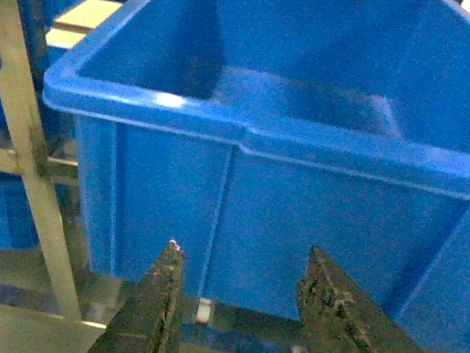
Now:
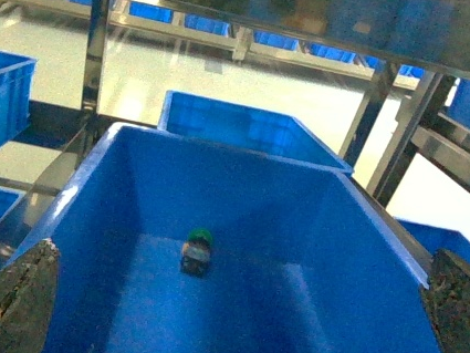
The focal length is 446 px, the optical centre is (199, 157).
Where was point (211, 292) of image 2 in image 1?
[294, 113]
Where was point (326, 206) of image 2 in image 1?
[422, 28]
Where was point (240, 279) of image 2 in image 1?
[324, 105]
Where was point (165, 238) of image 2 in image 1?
[249, 70]
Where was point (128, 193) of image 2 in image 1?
[212, 22]
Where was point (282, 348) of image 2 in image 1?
hidden
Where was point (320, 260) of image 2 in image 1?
[410, 85]
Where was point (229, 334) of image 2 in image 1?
hidden
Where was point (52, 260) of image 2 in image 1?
on the gripper
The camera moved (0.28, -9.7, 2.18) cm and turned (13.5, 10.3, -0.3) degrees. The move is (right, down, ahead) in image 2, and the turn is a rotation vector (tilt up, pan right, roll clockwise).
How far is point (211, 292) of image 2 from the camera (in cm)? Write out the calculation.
In image 1: (294, 113)
Lens distortion: small
With the camera's turn undone = (294, 113) rotated by (-13.5, -10.3, 0.3) degrees = (212, 219)
Shift in y = 219 - 292 = -73 px
Pixels from centre = 219 - 157 = 62 px
Depth = (focal length * move down - pixels from centre * move ahead) / shift = (446 * (-9.7) - 62 * 2.18) / (-73) = (-4326.2 - 135.16) / (-73) = -4461.36 / (-73) = 61.1 cm
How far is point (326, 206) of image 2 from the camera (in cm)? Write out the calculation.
In image 1: (422, 28)
Lens distortion: small
With the camera's turn undone = (422, 28) rotated by (-13.5, -10.3, 0.3) degrees = (323, 142)
Shift in y = 142 - 206 = -64 px
Pixels from centre = 142 - 157 = -15 px
Depth = (focal length * move down - pixels from centre * move ahead) / shift = (446 * (-9.7) - (-15) * 2.18) / (-64) = (-4326.2 - (-32.7)) / (-64) = -4293.5 / (-64) = 67.1 cm
